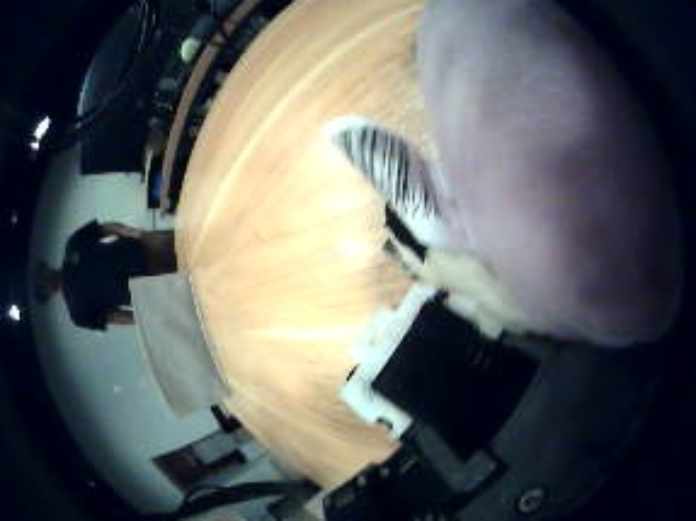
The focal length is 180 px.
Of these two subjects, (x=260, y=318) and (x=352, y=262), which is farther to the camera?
(x=260, y=318)

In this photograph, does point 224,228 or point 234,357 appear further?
point 234,357

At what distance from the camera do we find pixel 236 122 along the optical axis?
0.148 metres

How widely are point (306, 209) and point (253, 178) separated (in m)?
0.074

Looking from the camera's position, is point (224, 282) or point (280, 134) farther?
point (224, 282)

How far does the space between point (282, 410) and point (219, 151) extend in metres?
0.336

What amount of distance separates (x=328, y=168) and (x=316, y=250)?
44 mm

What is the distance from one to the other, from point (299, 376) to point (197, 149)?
0.467m

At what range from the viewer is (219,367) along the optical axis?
0.322 m

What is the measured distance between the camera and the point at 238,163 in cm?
14.5

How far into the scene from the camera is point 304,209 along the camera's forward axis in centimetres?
9.8

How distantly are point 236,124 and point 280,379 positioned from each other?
27.4cm

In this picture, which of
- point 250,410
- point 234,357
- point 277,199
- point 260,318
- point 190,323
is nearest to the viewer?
point 277,199

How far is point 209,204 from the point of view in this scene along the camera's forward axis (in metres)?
0.209

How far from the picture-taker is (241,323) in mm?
183

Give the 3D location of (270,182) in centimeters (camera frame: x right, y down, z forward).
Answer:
(-5.5, -5.5, 11.5)

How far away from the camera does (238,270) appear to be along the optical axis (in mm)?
164

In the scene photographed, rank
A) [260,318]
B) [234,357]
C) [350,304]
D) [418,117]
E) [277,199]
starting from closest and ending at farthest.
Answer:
1. [418,117]
2. [350,304]
3. [277,199]
4. [260,318]
5. [234,357]

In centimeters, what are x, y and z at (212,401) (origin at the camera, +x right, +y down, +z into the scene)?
(-30.9, 32.1, 27.3)

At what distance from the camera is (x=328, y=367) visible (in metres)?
0.105

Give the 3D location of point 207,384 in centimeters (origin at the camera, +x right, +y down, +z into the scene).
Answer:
(-31.9, 28.1, 28.5)

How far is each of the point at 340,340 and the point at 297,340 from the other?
0.043 m

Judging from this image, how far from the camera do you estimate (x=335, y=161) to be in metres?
0.082
